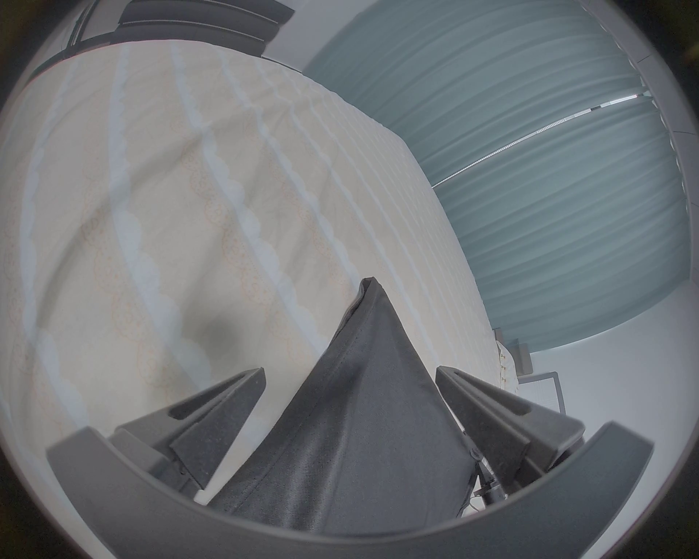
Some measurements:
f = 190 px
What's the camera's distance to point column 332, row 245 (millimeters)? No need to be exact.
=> 186 millimetres
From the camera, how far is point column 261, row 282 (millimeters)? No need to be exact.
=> 122 millimetres
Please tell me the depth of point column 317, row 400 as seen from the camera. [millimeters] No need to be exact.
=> 119 millimetres
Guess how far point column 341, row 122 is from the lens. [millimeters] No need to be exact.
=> 331 millimetres
